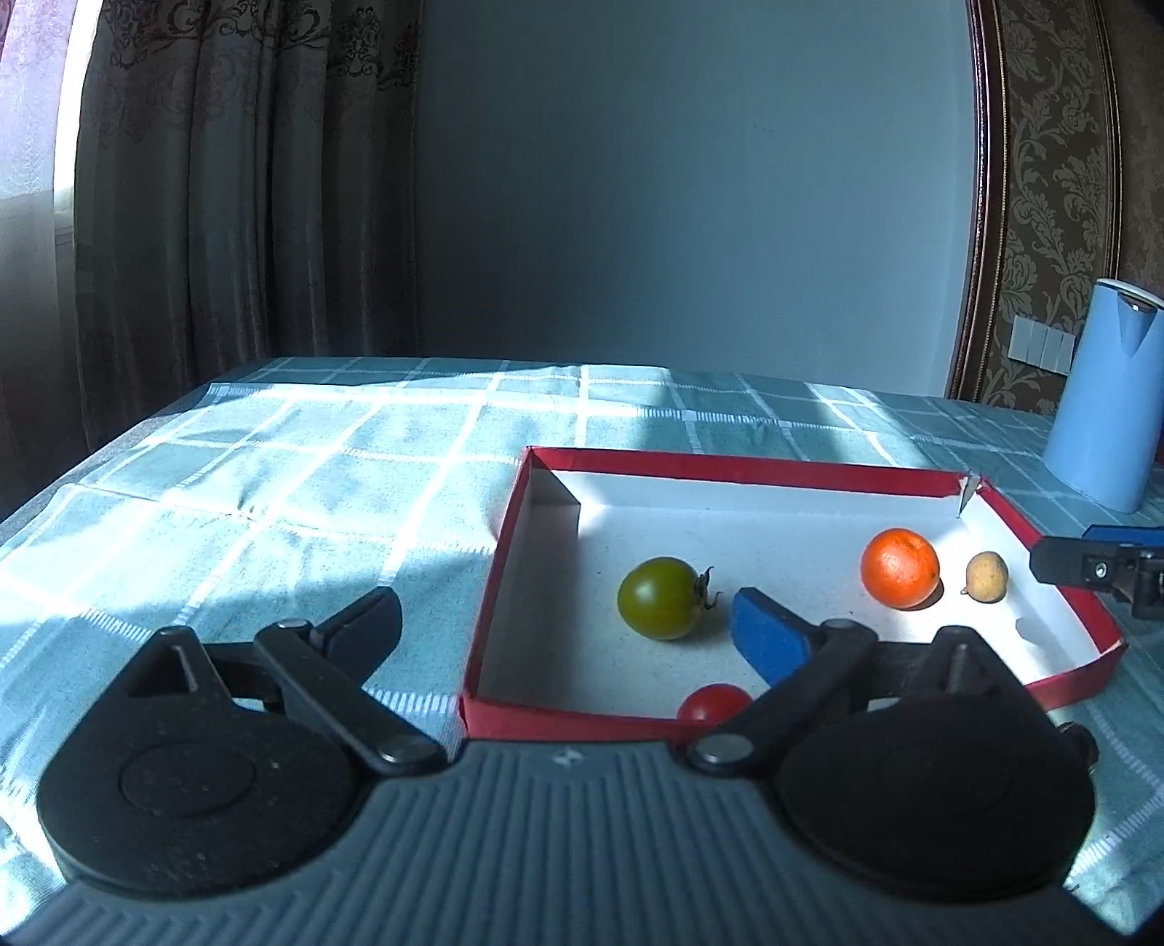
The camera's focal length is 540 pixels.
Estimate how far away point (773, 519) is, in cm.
31.3
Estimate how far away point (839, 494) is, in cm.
31.8
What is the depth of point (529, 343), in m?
1.225
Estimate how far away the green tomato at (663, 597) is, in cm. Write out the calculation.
Real size ≈ 3.5 cm
Edge pixels: (636, 632), (690, 565)
Size in the image = √((690 - 636)² + (632 - 565)²) = 86 px
Distance from the camera = focal length × real size / size in the image = 540 × 3.5 / 86 = 22.0 cm
